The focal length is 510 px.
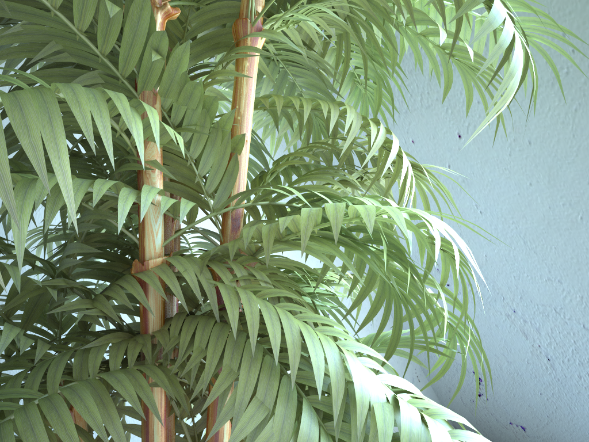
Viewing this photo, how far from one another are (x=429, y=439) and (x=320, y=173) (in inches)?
14.7

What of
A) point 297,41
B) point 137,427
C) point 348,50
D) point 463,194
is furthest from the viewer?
point 463,194

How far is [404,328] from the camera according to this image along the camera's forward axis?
2.22 metres

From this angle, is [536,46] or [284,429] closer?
[284,429]

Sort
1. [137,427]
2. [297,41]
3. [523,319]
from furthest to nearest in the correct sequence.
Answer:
[523,319]
[297,41]
[137,427]

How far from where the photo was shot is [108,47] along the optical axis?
445mm

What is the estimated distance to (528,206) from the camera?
1380 mm

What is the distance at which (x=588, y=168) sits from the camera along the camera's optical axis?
120 cm

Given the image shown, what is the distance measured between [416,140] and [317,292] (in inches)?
37.2

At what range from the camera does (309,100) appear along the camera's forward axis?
616mm

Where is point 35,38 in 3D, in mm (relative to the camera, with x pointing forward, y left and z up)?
(443, 224, 158)

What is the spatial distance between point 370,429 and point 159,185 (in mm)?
291

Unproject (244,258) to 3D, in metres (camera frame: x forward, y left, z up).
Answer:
(0.52, 0.05, -0.04)

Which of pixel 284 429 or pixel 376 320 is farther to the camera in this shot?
pixel 376 320

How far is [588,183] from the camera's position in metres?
1.22

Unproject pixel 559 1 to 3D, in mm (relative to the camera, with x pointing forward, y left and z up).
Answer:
(1026, -534, 441)

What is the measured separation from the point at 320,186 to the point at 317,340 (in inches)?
10.7

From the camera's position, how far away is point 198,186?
543 mm

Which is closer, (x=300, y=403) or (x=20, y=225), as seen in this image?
(x=20, y=225)

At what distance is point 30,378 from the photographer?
0.42 metres

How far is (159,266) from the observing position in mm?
490

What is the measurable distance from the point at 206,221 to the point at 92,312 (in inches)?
50.1

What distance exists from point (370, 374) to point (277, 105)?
0.34m
